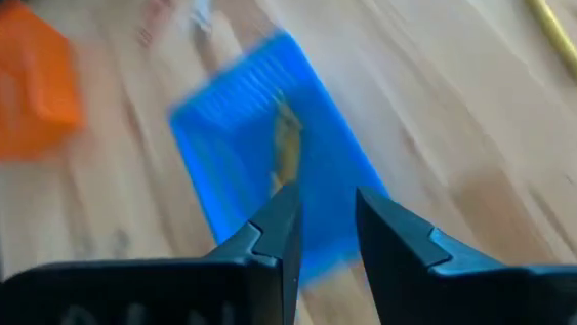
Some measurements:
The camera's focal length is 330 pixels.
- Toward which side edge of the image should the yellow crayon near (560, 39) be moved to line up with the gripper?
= left
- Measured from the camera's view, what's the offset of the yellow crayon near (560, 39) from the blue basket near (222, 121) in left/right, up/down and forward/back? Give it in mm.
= 245 to the right, 53 up and 57 back
